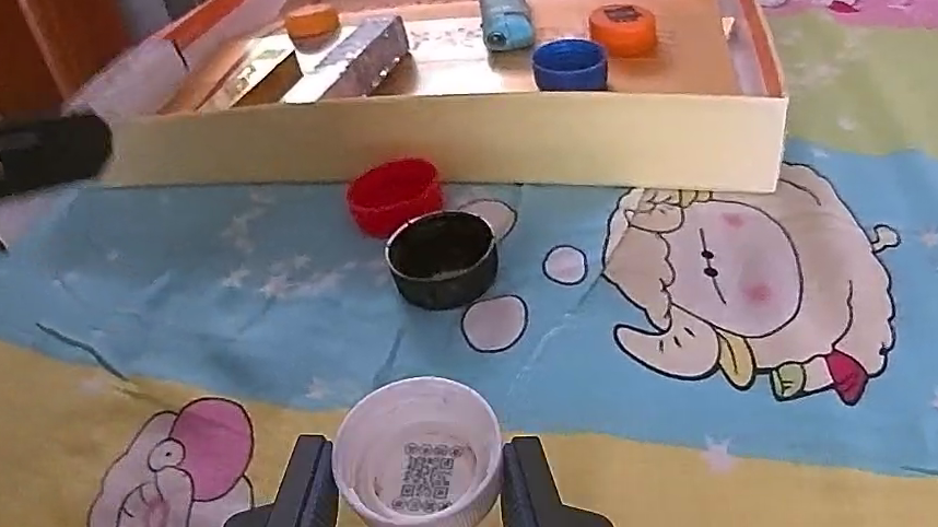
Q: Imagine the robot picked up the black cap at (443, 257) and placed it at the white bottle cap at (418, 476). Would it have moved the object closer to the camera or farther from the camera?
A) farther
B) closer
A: B) closer
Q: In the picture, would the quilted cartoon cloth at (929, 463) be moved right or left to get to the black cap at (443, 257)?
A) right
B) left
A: B) left
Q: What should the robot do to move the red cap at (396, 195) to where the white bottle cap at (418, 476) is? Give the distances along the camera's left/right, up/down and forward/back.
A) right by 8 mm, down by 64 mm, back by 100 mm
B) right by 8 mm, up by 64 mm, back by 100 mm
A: A) right by 8 mm, down by 64 mm, back by 100 mm
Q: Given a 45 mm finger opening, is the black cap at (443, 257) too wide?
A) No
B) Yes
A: A) No
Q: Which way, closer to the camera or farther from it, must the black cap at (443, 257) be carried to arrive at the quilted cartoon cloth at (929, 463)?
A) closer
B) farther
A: A) closer
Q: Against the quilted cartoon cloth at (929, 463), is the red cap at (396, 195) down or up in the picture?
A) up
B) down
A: A) up
